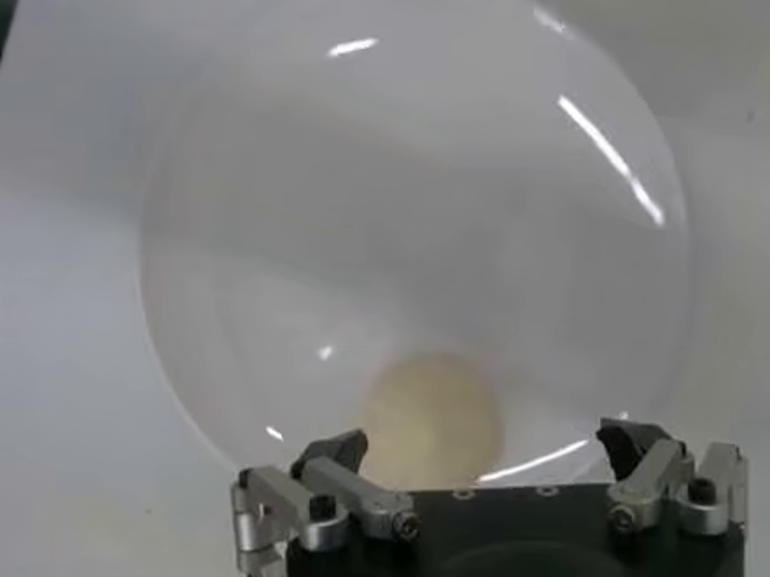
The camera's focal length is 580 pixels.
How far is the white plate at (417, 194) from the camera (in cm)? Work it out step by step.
Actual size: about 32.7 cm
Edges: (147, 207), (686, 243)
Size in pixels = sqrt((686 - 147)^2 + (243 - 207)^2) = 540 px
Depth = focal length * actual size / size in pixels = 580 * 32.7 / 540 = 35.1 cm
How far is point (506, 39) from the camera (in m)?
0.348
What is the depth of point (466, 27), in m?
0.344
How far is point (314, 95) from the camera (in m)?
0.338
